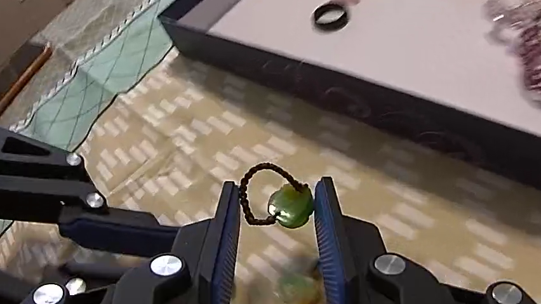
When the tray at (415, 66) is moved to the green stone at (291, 206), does it go right or left in the photo?
left
From the green stone at (291, 206), which vertical direction in the image leads to the tray at (415, 66)? Say up or down.
up
Hey, can you tell me whether the green stone at (291, 206) is closer to the camera or farther from it than the tray at (415, 66)?
closer
Is the green stone at (291, 206) too wide to fit between gripper fingers that open to 30 millimetres?
no
